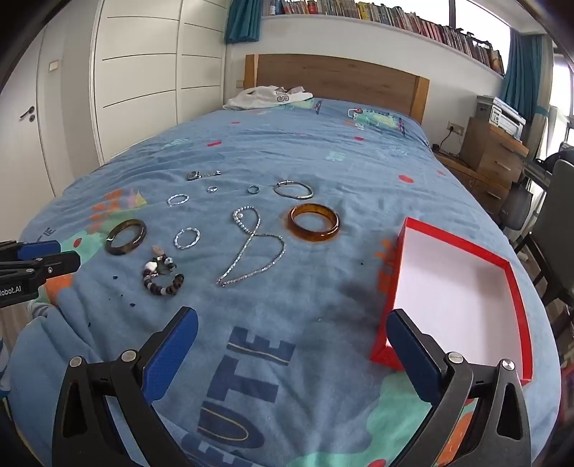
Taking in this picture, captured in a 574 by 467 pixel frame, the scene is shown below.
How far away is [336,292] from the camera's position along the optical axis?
0.226m

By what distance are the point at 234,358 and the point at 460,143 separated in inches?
87.00

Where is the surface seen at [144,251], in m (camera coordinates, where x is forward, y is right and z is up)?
(0.258, -0.206, -0.009)

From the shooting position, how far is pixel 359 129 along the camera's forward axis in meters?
0.973

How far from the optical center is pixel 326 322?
0.202 metres

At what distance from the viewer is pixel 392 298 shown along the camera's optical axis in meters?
0.192

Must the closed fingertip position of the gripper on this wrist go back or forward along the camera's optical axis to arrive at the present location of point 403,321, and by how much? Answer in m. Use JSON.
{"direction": "back", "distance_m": 0.042}

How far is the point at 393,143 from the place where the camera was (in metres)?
0.852

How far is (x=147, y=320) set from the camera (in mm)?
183

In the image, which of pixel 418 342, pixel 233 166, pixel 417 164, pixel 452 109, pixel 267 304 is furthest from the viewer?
pixel 452 109

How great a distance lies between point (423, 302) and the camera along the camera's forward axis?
0.731 feet

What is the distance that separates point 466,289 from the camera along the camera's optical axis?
9.20 inches

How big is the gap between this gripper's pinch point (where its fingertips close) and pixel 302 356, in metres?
0.078

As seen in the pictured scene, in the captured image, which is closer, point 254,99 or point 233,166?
point 233,166

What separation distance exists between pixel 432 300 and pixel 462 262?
107 mm

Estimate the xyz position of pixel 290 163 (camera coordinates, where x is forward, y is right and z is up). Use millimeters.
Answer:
(477, -5, 184)

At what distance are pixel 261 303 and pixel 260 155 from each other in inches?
15.98

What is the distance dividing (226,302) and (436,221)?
38.4 cm

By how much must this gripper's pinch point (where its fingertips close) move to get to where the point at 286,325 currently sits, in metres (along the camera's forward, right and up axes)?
(0.070, -0.006, -0.039)

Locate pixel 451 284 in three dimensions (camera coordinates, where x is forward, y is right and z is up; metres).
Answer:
(0.242, 0.217, -0.053)

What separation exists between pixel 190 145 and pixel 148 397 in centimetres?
67.9

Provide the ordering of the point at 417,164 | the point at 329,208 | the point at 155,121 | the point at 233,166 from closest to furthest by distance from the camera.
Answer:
1. the point at 329,208
2. the point at 233,166
3. the point at 417,164
4. the point at 155,121

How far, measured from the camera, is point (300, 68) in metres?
1.400

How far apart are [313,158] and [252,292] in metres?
0.415

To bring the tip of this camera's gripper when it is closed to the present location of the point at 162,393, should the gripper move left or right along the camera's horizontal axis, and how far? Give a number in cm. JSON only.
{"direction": "left", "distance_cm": 5.1}

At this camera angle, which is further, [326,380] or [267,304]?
[267,304]

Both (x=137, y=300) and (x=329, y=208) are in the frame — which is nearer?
(x=137, y=300)
